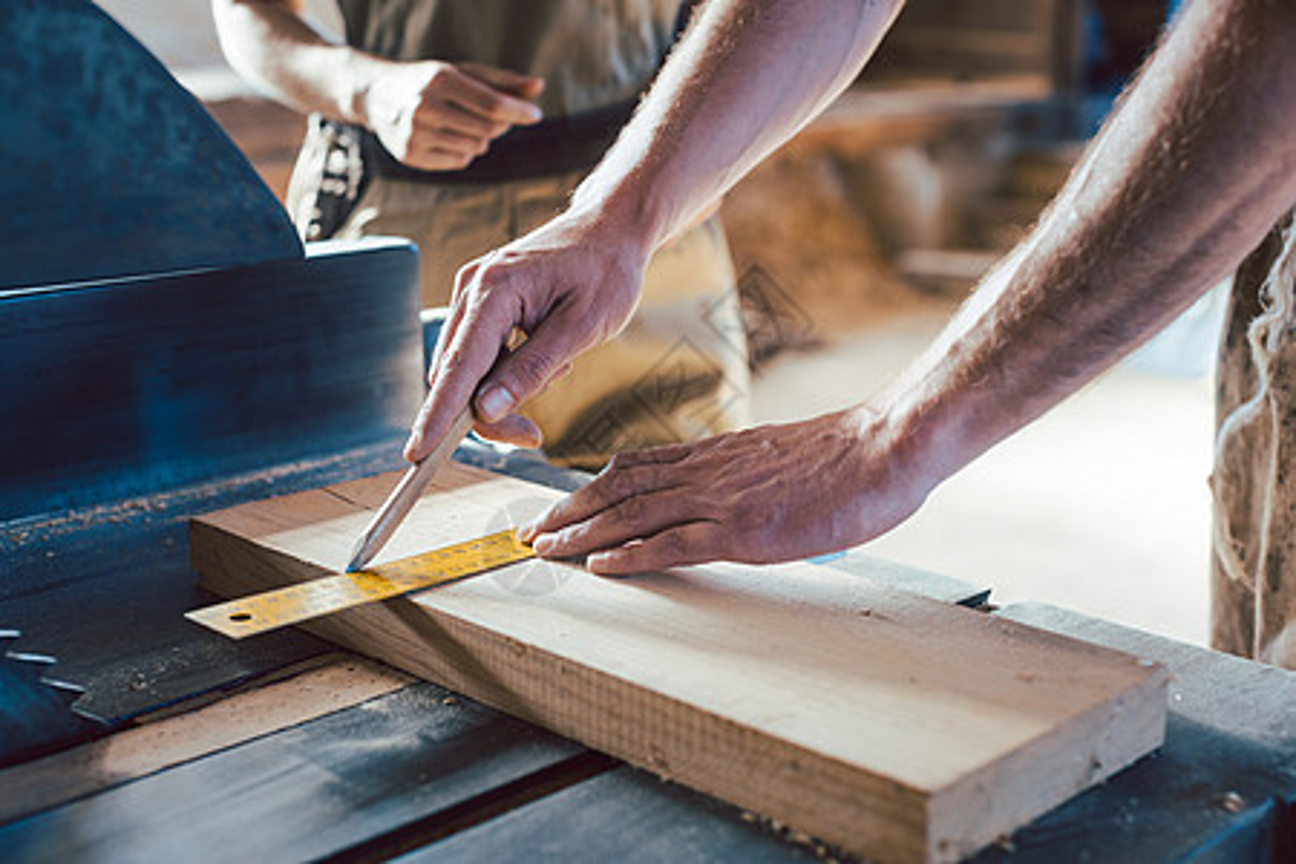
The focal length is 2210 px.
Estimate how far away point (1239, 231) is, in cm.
89.2
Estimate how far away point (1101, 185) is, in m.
0.912
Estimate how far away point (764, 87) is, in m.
1.165
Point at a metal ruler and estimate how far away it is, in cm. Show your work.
Location: (358, 586)
Endpoints: (191, 620), (525, 545)
Size in pixels = sqrt((525 - 191)**2 + (620 - 545)**2) = 342 px
Physical size ~ 15.0 cm
Distance from the camera = focal length * physical size / size in pixels = 2210 * 15.0 / 342 = 96.9 cm
